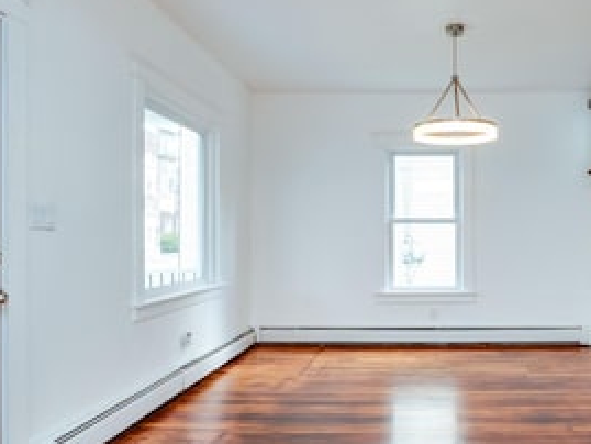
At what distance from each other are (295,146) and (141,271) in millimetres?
2879

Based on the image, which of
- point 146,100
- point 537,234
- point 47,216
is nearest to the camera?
point 47,216

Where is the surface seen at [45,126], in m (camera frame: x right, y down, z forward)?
(-1.08, -0.42, 3.00)

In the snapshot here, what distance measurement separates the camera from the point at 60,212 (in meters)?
3.13

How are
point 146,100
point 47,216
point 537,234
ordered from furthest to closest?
point 537,234 > point 146,100 > point 47,216

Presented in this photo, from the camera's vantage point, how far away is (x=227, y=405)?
13.8 ft

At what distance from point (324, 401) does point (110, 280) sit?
5.26ft

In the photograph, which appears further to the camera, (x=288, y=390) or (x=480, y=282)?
(x=480, y=282)

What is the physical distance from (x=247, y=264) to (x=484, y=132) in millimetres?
2939

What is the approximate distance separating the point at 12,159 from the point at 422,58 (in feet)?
11.0

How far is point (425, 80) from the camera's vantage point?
5.78 metres

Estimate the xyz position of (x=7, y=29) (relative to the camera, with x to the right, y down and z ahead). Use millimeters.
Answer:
(-1132, -776, 2753)

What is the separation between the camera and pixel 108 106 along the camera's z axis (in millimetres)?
3609

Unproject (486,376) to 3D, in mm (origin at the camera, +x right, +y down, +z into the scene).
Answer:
(1517, 1222, 4676)

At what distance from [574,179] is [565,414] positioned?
3.11 metres

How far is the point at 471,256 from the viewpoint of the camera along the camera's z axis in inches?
241

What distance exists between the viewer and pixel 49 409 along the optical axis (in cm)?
301

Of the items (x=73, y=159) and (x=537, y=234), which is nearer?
(x=73, y=159)

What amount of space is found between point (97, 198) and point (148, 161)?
95 cm

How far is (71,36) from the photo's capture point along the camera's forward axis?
10.6 feet

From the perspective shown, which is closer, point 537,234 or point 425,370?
point 425,370

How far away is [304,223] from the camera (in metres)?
6.49

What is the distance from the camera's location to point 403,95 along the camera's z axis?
6.30 m
